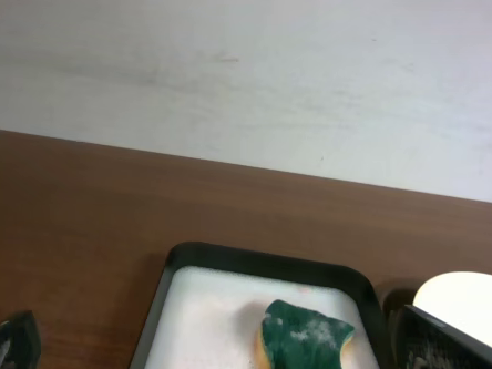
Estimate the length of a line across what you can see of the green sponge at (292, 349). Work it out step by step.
Real size ~ 6.1 cm
Opposite edges: (256, 349), (340, 351)
Apparent size = sqrt((340 - 256)**2 + (351 - 349)**2) = 84 px
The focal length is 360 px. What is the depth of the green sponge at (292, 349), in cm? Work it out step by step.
Depth = focal length * real size / apparent size = 360 * 6.1 / 84 = 26.1 cm
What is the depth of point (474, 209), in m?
0.546
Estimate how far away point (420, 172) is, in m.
0.568
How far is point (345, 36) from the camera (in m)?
0.490
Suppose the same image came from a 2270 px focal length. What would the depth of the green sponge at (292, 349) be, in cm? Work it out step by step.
Depth = focal length * real size / apparent size = 2270 * 6.1 / 84 = 164.8 cm
